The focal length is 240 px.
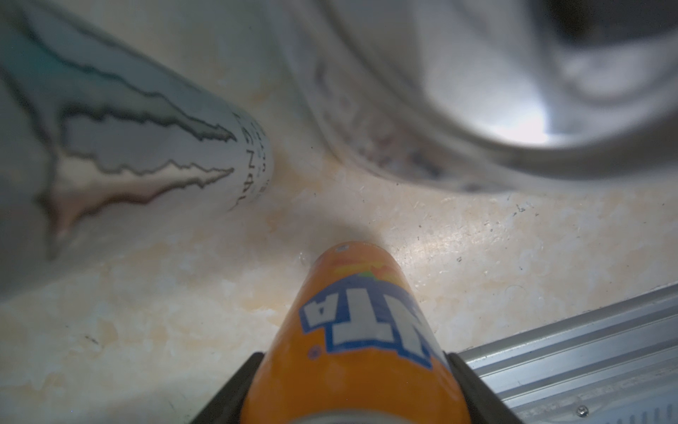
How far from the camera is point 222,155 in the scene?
82 mm

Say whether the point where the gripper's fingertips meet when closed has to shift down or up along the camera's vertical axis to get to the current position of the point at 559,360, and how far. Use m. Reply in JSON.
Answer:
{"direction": "down", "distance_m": 0.055}

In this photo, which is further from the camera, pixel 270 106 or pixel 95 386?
pixel 95 386

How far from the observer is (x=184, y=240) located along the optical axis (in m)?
0.164

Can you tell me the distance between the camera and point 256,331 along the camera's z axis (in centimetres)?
18.1

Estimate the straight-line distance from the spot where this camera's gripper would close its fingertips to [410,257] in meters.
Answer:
0.094

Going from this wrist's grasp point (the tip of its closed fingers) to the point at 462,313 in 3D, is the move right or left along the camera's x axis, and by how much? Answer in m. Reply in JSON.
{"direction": "right", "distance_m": 0.089}

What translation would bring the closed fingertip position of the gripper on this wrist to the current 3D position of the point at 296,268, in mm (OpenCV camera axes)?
(-37, -20, 76)

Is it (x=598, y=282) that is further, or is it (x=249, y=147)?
(x=598, y=282)

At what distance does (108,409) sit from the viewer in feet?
0.629

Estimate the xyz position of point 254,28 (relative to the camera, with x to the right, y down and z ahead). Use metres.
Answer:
(-0.054, -0.106, 0.137)

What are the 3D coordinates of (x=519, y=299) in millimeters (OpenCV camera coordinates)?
(134, 54, 185)

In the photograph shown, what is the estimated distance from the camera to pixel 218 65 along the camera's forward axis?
0.141 m

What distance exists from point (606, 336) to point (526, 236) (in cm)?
11.6

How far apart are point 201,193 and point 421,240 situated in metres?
0.140

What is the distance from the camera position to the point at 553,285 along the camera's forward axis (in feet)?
0.602

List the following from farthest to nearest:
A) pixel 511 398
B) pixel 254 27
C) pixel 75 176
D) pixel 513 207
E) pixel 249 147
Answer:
pixel 511 398, pixel 513 207, pixel 254 27, pixel 249 147, pixel 75 176

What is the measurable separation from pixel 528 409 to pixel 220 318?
267 millimetres

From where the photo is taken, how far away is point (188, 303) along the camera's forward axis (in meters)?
0.174

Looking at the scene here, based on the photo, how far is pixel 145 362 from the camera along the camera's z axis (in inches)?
7.23

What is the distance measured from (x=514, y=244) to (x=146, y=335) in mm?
282

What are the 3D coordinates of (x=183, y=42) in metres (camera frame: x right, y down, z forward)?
(-0.095, -0.099, 0.138)

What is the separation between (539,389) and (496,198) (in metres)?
0.166

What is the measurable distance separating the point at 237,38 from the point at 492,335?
0.264m

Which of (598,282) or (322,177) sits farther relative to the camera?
(598,282)

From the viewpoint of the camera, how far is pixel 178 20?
13.5 cm

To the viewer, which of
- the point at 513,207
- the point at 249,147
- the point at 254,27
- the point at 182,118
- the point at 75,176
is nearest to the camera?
the point at 75,176
